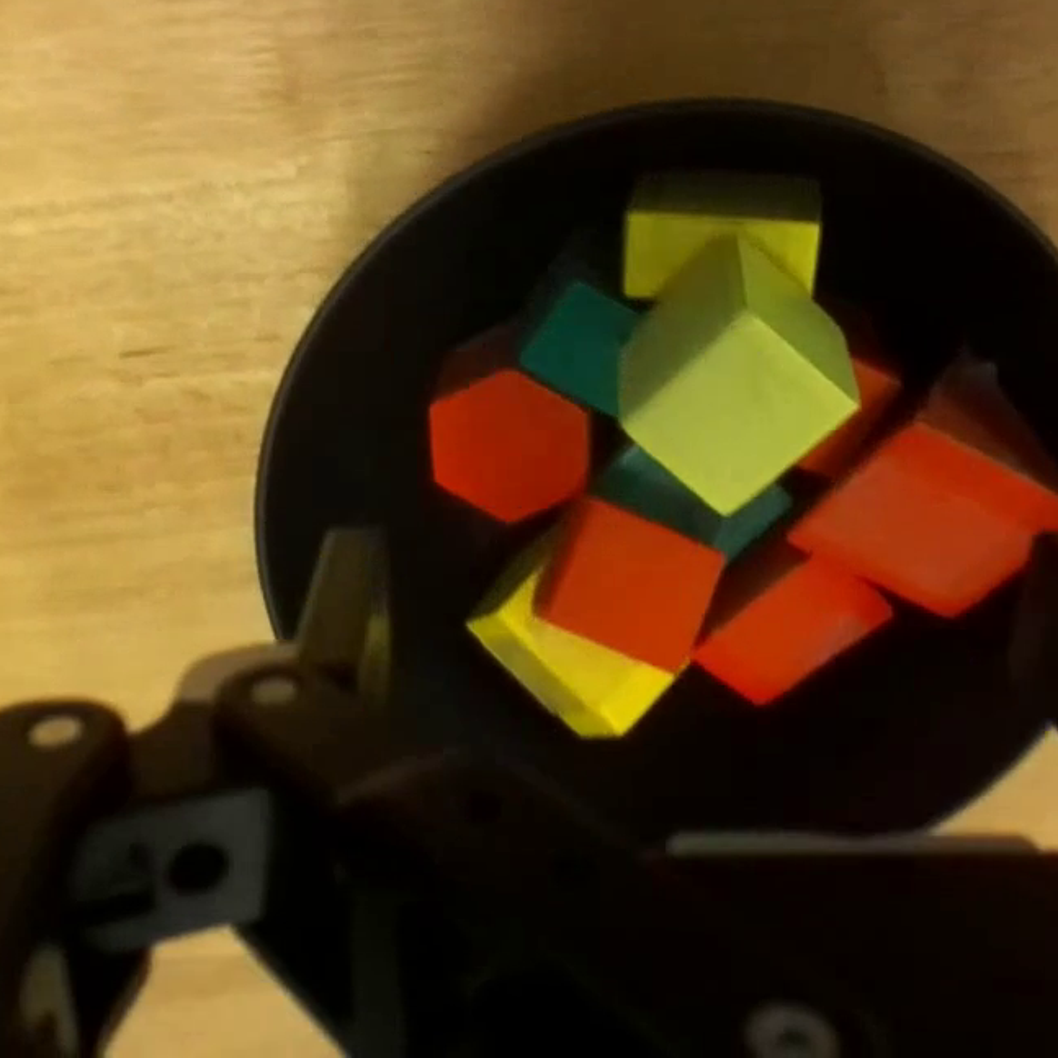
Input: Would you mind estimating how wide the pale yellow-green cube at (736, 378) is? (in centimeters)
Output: 4.3 cm
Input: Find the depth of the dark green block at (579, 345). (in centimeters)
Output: I'd say 24.6 cm.
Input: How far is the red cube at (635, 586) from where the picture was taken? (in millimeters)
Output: It's about 255 mm away.
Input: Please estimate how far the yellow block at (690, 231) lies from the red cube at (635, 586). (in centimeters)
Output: It's about 7.5 cm.
